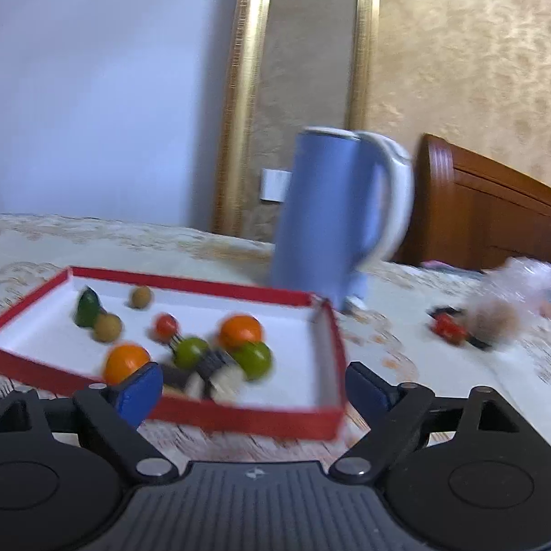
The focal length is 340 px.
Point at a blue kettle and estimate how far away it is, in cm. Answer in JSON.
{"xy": [349, 197], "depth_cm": 39.0}
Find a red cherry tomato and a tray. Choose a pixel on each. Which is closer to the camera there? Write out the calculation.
Red cherry tomato: pixel (166, 324), depth: about 31.3 cm
Tray: pixel (35, 344), depth: about 28.0 cm
Depths: 28.0 < 31.3
Closer: tray
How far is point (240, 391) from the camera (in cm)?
26.9
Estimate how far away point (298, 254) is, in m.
0.429
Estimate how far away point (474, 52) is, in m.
0.829
